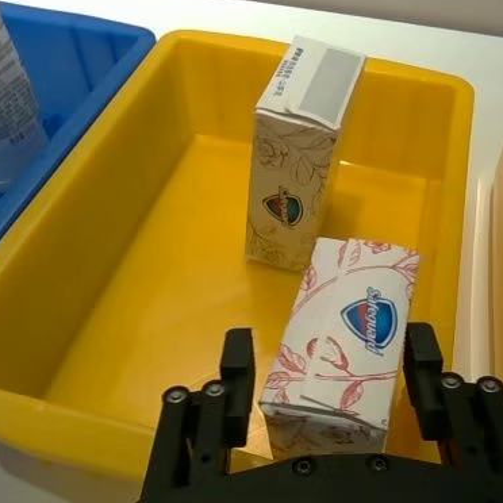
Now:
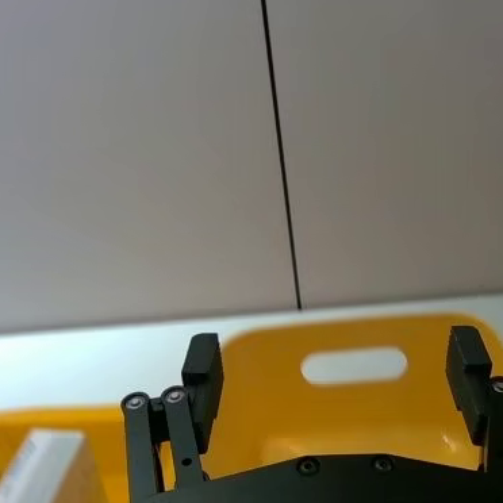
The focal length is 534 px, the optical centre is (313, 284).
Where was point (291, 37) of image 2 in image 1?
out of view
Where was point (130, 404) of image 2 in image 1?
on the gripper
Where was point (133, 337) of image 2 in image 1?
[324, 19]
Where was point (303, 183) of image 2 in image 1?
out of view
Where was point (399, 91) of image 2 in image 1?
out of view
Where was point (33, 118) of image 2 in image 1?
out of view
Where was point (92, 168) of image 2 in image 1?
out of view
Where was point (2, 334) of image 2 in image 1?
out of view
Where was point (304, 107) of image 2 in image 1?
out of view
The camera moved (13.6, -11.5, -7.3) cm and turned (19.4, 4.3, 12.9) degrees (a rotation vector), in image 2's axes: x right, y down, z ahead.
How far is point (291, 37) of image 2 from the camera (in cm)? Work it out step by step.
In image 1: out of view, so can't triangulate
Depth ~ 44.0 cm
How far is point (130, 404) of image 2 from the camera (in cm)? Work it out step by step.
In image 1: it moves with the camera, so can't triangulate
Depth ~ 15.2 cm
